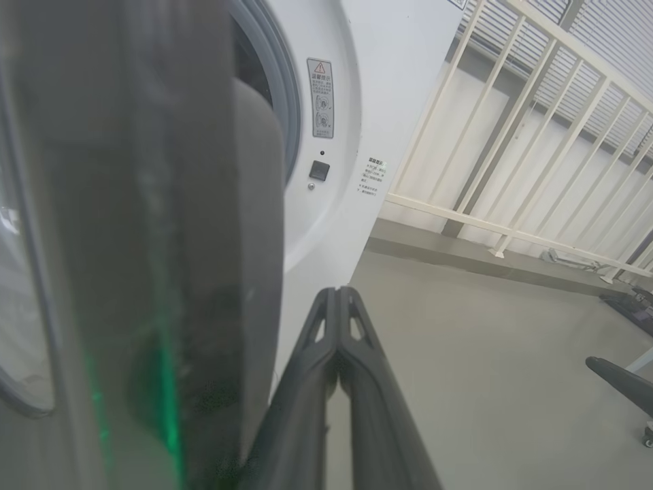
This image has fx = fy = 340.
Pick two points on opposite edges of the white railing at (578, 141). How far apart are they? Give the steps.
True size ≈ 76.7 cm
Opposite edges: (529, 242), (614, 69)
Size in pixels = √((614 − 529)² + (242 − 69)²) = 193 px
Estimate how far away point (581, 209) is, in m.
1.628
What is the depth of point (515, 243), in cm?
165.7
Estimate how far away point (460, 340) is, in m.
1.004
